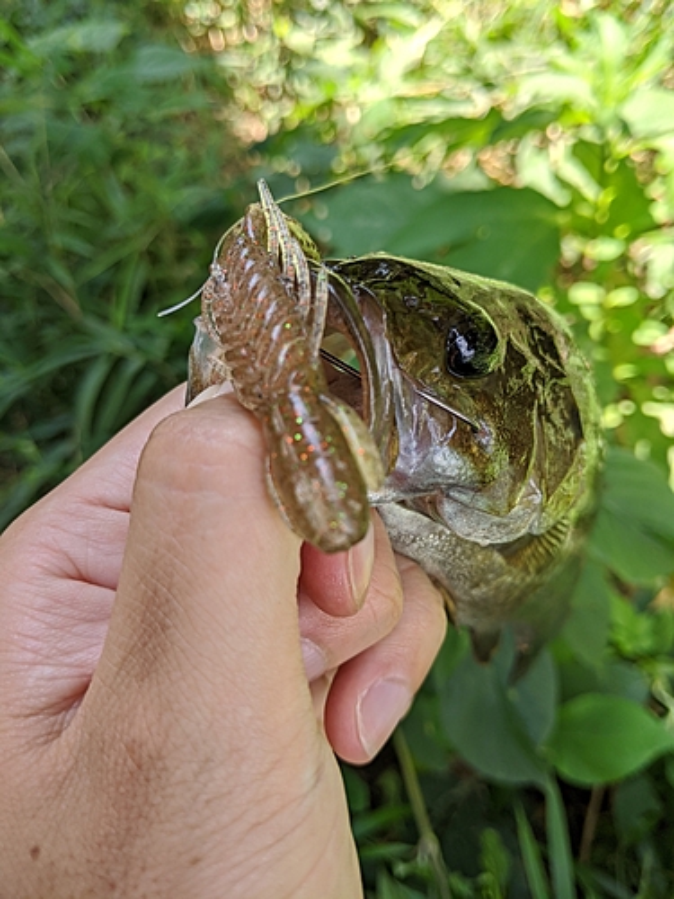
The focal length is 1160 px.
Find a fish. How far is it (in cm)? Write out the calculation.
Pixel: (457, 430)
Edges: (270, 200), (565, 614)
Apparent size = sqrt((565 - 270)^2 + (614 - 200)^2) = 508 px
Real size: about 10.8 cm
Depth = focal length * real size / apparent size = 1160 * 10.8 / 508 = 24.7 cm
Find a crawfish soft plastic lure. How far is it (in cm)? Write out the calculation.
Pixel: (286, 373)
Edges: (239, 222), (340, 549)
Apparent size = sqrt((340 - 239)^2 + (549 - 222)^2) = 342 px
Real size: about 6.1 cm
Depth = focal length * real size / apparent size = 1160 * 6.1 / 342 = 20.7 cm
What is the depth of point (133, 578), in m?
0.22
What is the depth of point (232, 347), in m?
0.21
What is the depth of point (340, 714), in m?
0.35
